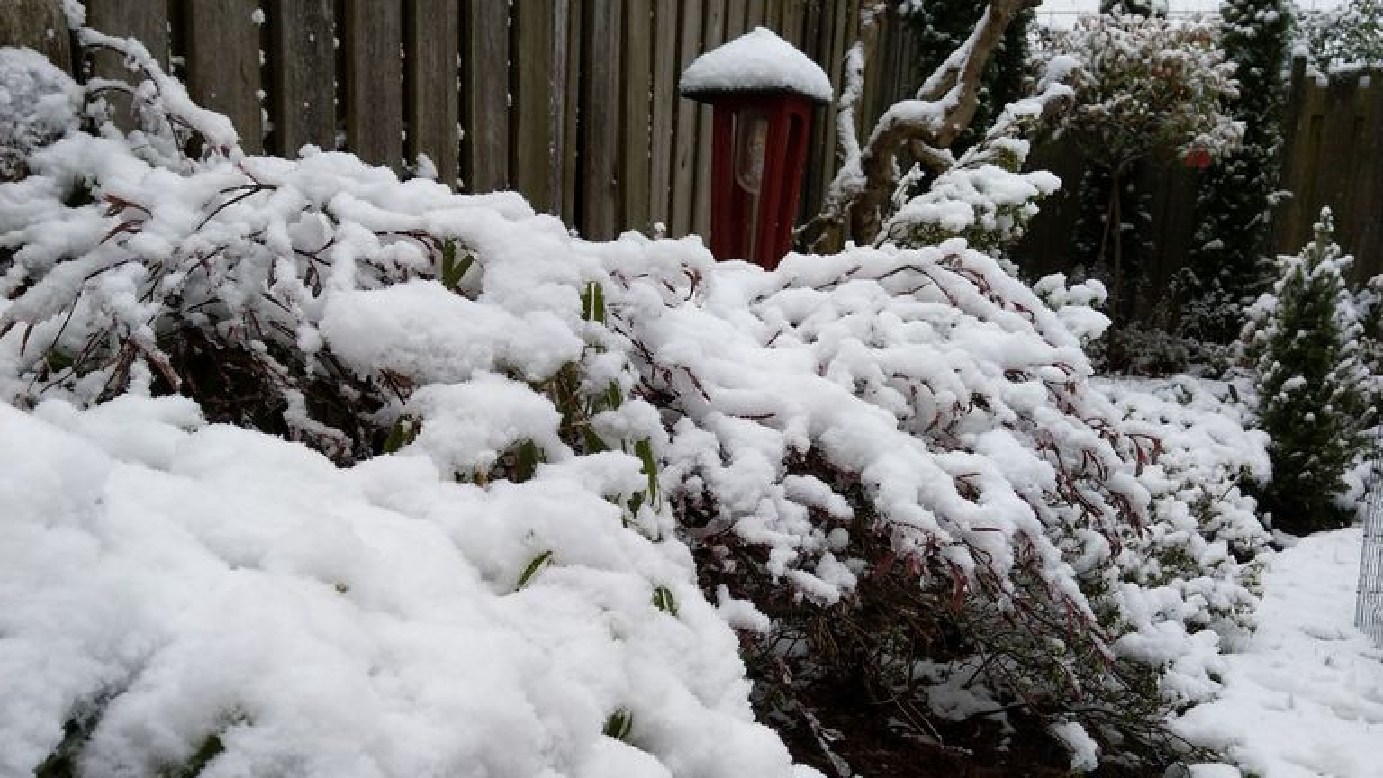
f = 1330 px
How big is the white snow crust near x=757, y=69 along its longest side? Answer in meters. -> It's about 0.22 metres long.
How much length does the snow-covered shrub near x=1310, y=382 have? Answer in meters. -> My estimate is 0.87 metres.
